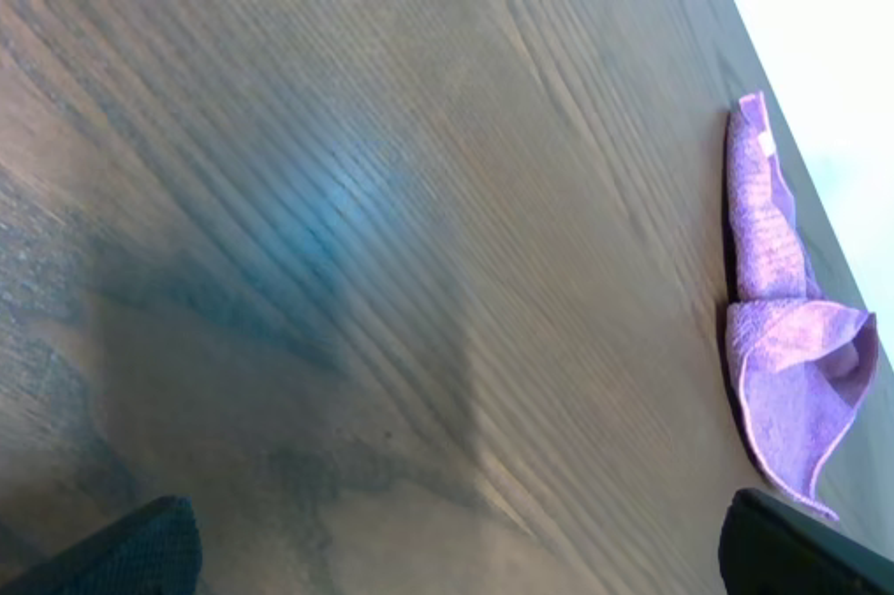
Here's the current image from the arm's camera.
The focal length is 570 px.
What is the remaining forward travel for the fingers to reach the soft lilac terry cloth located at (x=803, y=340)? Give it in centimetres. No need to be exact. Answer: 27 centimetres ahead.
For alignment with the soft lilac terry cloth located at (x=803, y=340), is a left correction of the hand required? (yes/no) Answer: No.
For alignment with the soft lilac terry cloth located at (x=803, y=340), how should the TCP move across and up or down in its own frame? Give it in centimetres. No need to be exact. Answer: The gripper should go 24 centimetres to the right and 11 centimetres down.
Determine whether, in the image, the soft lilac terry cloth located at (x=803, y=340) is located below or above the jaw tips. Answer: In the image, the soft lilac terry cloth located at (x=803, y=340) is above the jaw tips.
